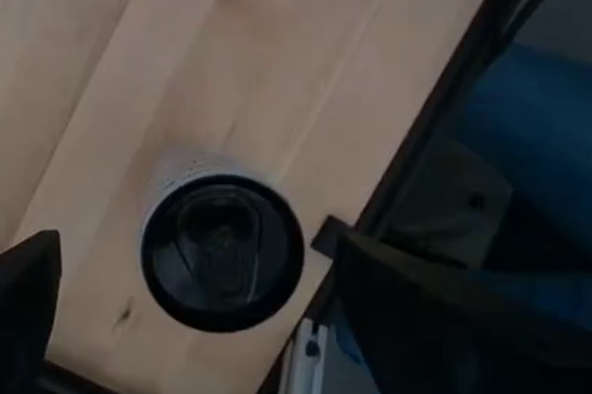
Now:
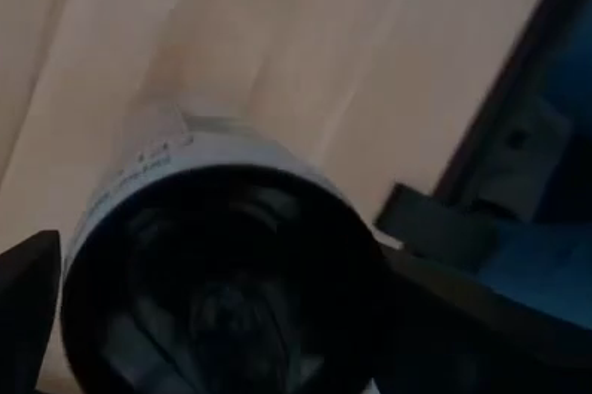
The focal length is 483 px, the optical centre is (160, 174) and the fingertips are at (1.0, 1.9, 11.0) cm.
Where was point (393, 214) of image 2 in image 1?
[323, 237]
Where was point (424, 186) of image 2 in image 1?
[350, 219]
